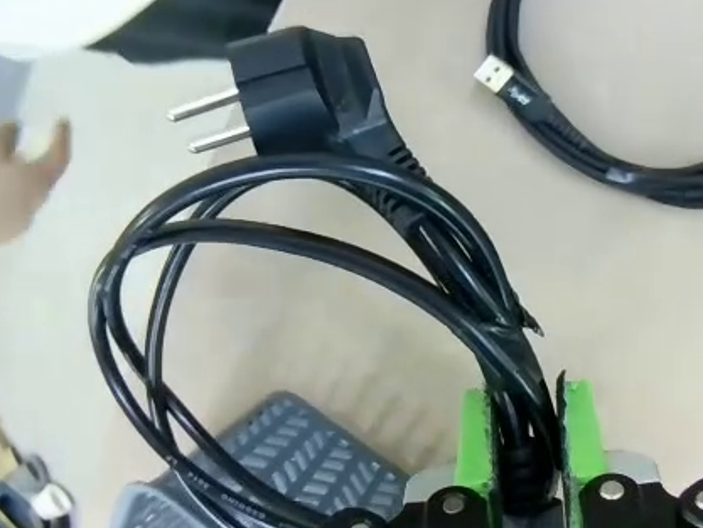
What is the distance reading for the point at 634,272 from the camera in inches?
10.61

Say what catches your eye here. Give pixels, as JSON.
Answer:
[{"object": "thin black coiled power cord", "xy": [317, 93]}, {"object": "grey plastic lattice basket", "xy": [277, 473]}]

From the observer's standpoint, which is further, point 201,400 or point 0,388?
point 0,388

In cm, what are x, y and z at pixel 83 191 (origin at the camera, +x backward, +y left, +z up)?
(-165.2, 77.9, 20.6)

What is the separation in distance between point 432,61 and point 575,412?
7.96 inches

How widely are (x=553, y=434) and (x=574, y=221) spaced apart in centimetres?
16.1

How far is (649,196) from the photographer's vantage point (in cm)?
24.9

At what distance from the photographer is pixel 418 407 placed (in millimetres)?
335

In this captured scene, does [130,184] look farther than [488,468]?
Yes

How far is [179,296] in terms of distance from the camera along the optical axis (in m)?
0.379

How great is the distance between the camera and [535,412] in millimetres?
136

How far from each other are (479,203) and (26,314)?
2.032 m

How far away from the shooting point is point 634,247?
0.874ft

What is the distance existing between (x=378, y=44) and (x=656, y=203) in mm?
154

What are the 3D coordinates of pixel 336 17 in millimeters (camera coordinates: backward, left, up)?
(-291, 9, 124)

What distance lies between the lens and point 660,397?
280 mm

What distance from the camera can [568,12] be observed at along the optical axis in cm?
24.9

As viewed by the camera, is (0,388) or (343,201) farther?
(0,388)
